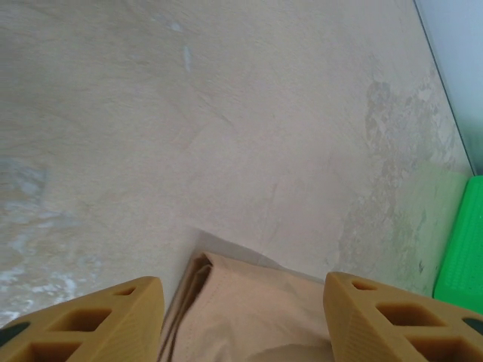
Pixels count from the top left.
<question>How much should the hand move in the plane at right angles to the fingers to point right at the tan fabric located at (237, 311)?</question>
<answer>That's 0.2 centimetres to the left and 10.9 centimetres down.</answer>
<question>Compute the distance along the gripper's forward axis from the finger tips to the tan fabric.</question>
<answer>Around 8.1 centimetres to go.</answer>
